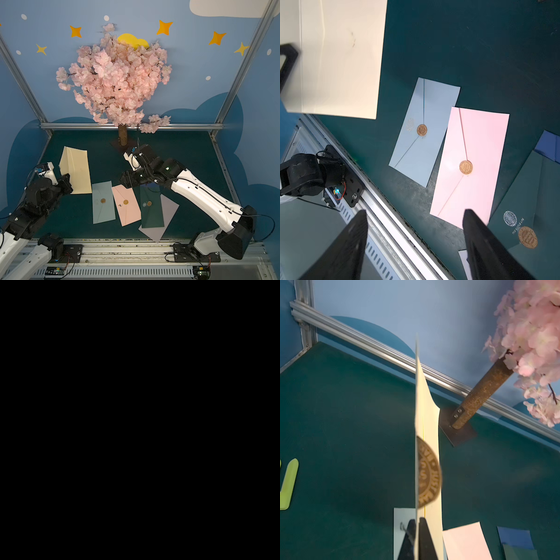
Q: Determine the axial distance between the fingertips and the cream envelope seen at column 333, row 60.
[1] 15.8 centimetres
[2] 10.8 centimetres
A: [1]
Q: Need the left-right offset of the cream envelope seen at column 333, row 60 wrt the fingertips.
[1] 10.5 centimetres to the left
[2] 10.5 centimetres to the right
A: [1]
